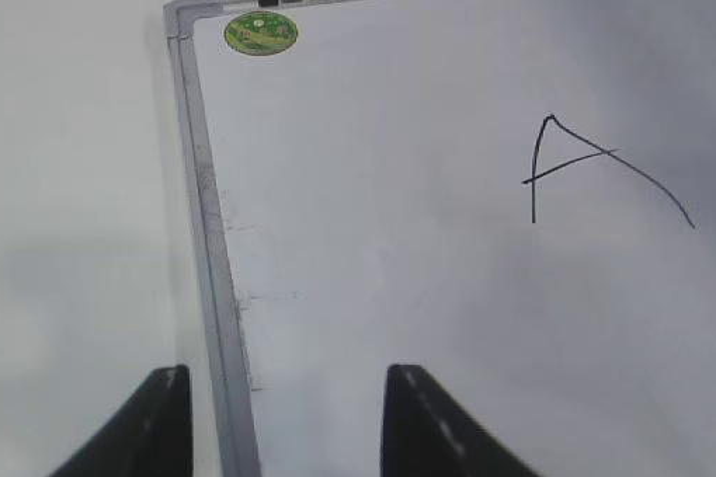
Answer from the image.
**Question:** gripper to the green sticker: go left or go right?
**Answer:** left

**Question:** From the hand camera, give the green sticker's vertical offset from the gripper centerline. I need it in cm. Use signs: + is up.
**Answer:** 3.0

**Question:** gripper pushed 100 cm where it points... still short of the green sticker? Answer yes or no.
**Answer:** No

